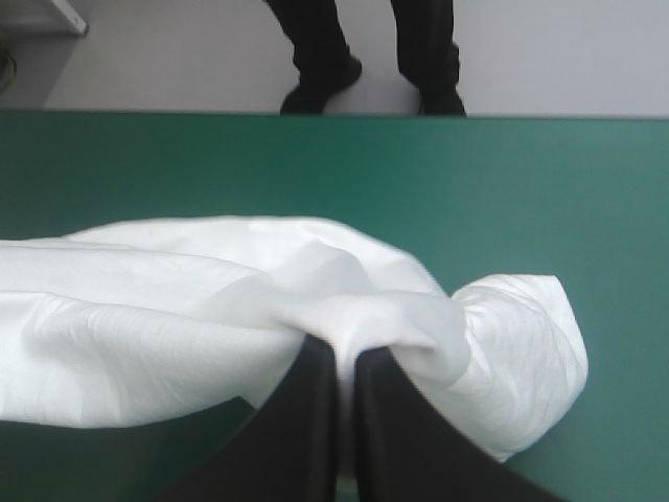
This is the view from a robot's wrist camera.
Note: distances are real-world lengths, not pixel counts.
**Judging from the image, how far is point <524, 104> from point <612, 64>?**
Somewhere around 0.242 m.

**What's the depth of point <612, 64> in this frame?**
1.342 m.

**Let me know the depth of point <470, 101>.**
1.397 m or so.

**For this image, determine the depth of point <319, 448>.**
Estimated at 0.072 m.

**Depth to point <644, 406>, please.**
Roughly 0.314 m.

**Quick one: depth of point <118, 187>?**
Estimated at 0.519 m.

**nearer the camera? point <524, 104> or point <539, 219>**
Point <539, 219> is in front.

